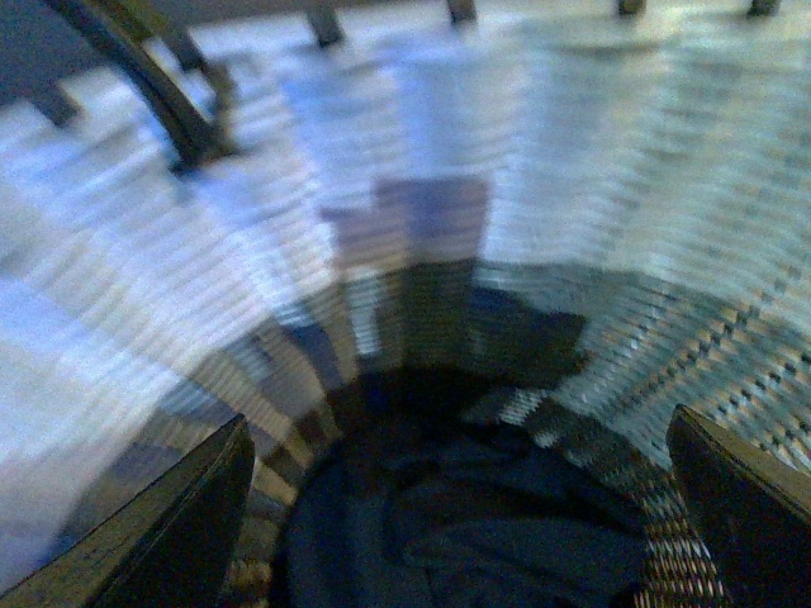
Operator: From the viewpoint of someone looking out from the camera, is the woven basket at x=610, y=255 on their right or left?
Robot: Right.
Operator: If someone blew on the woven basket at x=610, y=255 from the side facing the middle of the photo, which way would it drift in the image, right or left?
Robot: Right.
